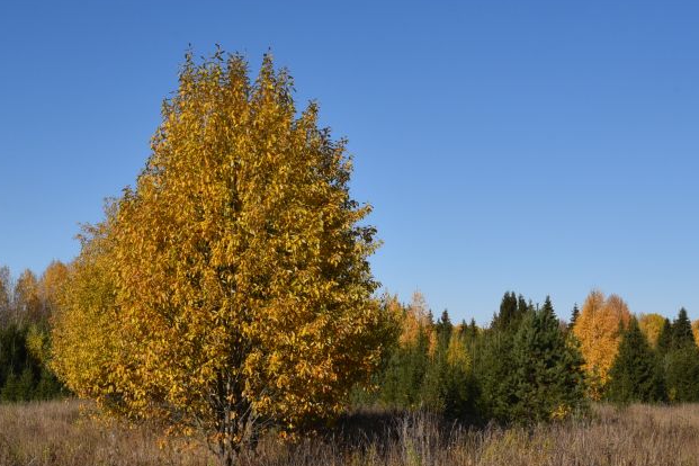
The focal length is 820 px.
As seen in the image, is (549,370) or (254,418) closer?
(254,418)

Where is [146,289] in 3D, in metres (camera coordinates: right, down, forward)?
(-2.45, 0.68, 9.69)

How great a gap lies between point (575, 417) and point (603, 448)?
655 cm

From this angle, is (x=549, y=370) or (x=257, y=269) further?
(x=549, y=370)

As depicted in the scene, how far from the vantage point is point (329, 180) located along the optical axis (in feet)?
36.3

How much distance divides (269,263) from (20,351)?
37.0m

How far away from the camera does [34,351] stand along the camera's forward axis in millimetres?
41847

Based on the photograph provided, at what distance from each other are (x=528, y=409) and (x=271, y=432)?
9342 millimetres

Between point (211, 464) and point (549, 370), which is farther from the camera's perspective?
point (549, 370)

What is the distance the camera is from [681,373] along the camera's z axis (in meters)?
49.0

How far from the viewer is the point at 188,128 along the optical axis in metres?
10.3

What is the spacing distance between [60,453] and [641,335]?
39.2 meters

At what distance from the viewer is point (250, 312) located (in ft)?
32.1

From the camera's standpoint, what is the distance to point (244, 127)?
1036 centimetres

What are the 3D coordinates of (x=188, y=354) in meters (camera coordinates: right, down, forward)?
(-1.97, 1.47, 9.79)

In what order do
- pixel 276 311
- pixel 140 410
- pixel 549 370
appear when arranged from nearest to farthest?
pixel 276 311 < pixel 140 410 < pixel 549 370

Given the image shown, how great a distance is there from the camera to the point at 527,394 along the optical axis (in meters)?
20.6

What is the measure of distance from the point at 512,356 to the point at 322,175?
12.0 m

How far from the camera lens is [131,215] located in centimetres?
1063

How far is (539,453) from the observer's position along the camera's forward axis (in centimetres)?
1128

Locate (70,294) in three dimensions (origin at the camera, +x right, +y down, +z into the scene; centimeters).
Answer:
(-664, 144, 1881)

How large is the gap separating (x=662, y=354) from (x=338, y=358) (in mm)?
51413

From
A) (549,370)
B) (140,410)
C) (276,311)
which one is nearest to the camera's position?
(276,311)
